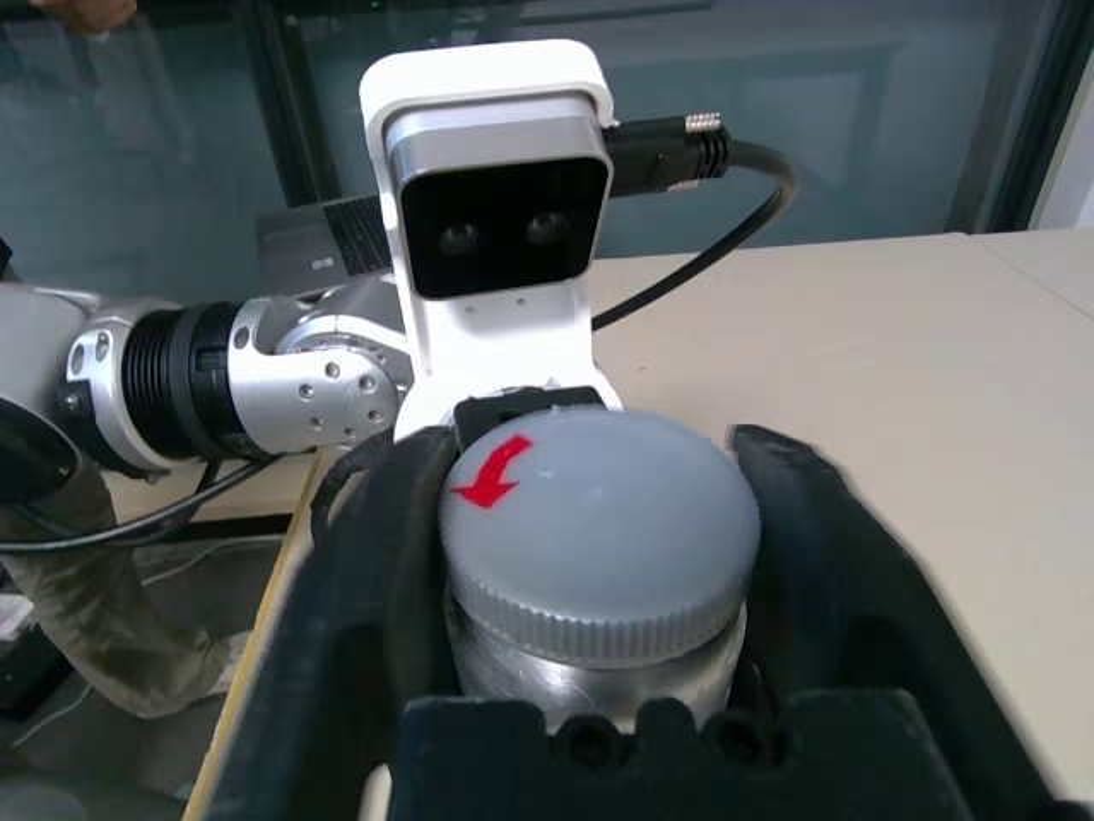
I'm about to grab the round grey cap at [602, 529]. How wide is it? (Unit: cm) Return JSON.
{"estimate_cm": 4.6}
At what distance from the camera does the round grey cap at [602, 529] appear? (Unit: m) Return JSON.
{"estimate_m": 0.096}
